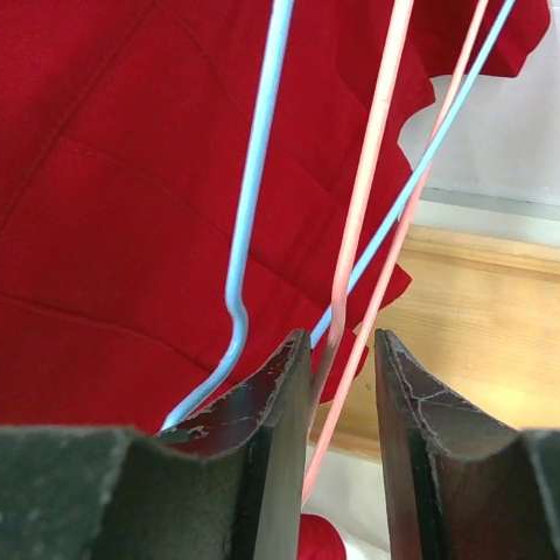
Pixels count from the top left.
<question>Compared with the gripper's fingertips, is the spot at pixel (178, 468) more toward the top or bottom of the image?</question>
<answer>bottom</answer>
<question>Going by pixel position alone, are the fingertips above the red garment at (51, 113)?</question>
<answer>no</answer>
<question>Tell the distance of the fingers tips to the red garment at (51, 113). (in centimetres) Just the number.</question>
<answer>9.5</answer>
